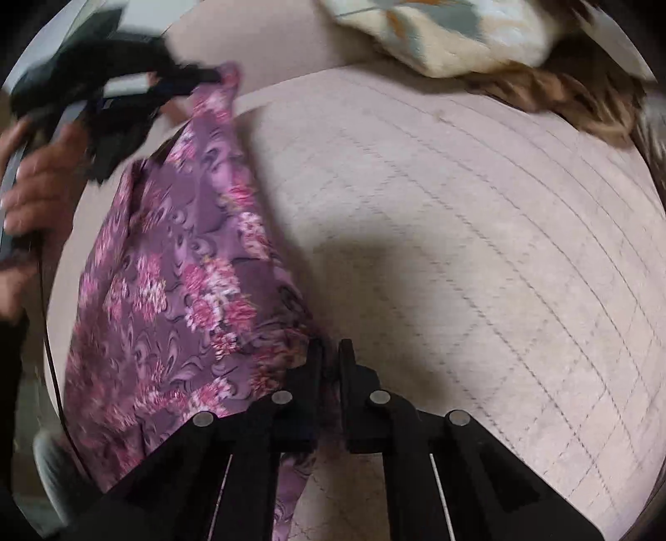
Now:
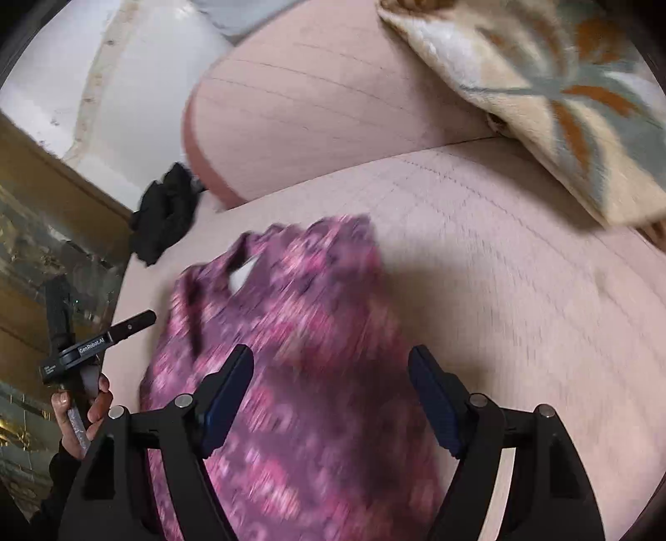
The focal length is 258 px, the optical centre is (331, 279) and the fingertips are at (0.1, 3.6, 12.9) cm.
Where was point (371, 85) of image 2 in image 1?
[287, 24]
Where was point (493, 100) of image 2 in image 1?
[352, 19]
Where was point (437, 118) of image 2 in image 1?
[339, 47]
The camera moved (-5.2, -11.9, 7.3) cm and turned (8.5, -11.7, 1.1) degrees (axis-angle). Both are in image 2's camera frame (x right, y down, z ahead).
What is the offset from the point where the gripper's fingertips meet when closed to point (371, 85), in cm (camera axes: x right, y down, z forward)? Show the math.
Same point in image 1: (287, 24)
Lens distortion: too large to triangulate
Depth by eye ~ 20.5 cm
Right of the camera ~ 4.1 cm
Down from the camera ~ -19.7 cm
From the fingertips = (right, down, depth) - fingertips = (4.1, -19.7, 20.5) - (0.1, 3.6, 12.9) = (4.0, -23.3, 7.6) cm
Would closing now pinch that exact spot? no
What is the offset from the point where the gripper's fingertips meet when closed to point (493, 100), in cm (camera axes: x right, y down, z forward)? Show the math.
Same point in image 1: (352, 19)
Lens distortion: too large to triangulate
Depth by eye ~ 11.0 cm
Right of the camera ~ 10.3 cm
Down from the camera ~ -11.4 cm
From the fingertips = (right, down, depth) - fingertips = (10.3, -11.4, 11.0) - (0.1, 3.6, 12.9) = (10.2, -15.0, -1.9) cm
Would closing now pinch that exact spot? no
